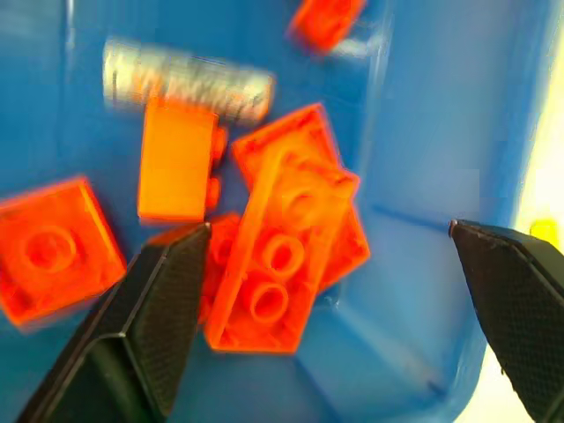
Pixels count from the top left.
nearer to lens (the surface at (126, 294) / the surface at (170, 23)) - the surface at (126, 294)
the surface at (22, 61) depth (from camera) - 98mm
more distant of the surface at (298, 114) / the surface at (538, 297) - the surface at (298, 114)
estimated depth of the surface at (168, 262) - 70mm
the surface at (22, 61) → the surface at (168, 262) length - 79mm
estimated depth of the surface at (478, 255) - 85mm
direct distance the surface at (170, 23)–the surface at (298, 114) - 51mm
